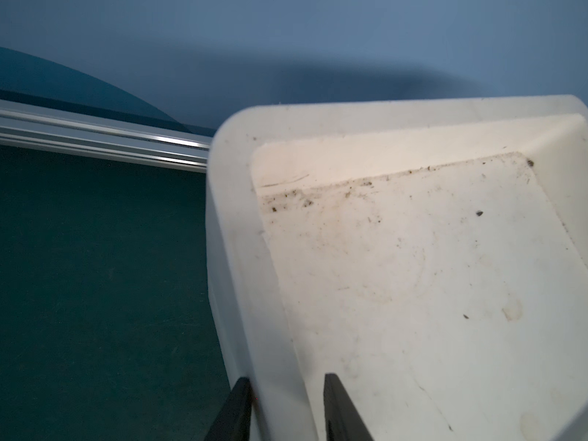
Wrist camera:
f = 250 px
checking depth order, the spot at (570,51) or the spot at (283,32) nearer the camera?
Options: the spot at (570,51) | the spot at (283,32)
the spot at (283,32)
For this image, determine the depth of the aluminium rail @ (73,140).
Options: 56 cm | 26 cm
26 cm
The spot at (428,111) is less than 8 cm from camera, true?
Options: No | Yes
No
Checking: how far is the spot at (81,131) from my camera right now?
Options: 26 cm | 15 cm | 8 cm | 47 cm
26 cm
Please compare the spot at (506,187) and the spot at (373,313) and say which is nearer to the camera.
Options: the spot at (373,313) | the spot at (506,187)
the spot at (373,313)
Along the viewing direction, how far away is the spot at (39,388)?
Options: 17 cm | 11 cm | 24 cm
24 cm
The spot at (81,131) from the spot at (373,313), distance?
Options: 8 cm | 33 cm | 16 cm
33 cm
